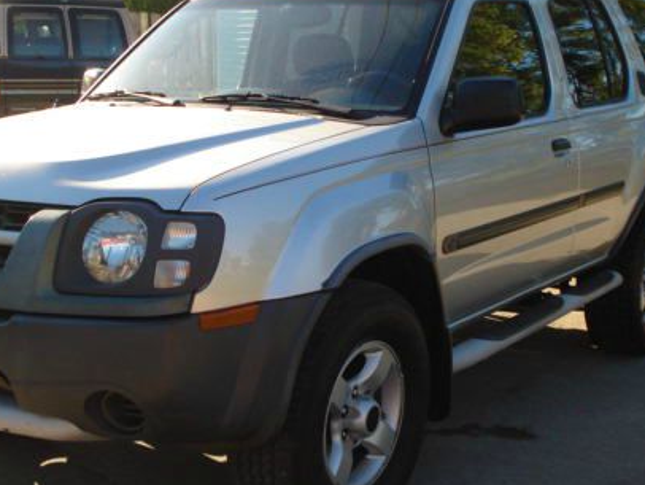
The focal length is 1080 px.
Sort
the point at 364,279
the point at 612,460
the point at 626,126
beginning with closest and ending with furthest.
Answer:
the point at 364,279 → the point at 612,460 → the point at 626,126

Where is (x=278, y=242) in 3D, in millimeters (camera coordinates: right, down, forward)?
(-128, 0, 3157)

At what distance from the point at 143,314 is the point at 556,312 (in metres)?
2.45

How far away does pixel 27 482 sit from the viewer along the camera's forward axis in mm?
4045

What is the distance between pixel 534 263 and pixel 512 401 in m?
0.76

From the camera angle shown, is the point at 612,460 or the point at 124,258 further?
the point at 612,460

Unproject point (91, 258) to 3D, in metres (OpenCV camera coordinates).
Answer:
(-0.65, 0.04, 3.03)

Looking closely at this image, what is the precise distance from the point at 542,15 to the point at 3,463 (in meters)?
2.99

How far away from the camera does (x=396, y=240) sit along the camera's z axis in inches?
141

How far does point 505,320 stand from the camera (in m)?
4.75

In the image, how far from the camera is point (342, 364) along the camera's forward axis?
10.9 ft

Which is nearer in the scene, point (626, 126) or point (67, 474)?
point (67, 474)

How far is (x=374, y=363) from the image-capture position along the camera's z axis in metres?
3.59

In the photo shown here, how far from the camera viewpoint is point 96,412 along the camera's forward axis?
3.06 meters

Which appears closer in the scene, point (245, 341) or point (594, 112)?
point (245, 341)

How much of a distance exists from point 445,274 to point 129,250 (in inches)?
55.7

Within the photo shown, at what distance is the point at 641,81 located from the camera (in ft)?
18.6

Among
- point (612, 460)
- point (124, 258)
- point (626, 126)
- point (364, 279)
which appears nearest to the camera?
point (124, 258)

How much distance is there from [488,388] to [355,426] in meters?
1.90

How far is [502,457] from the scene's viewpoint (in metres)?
4.41

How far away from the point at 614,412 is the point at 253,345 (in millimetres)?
2530

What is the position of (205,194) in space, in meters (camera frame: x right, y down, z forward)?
(-0.33, -0.14, 3.06)

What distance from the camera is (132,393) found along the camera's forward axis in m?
2.96
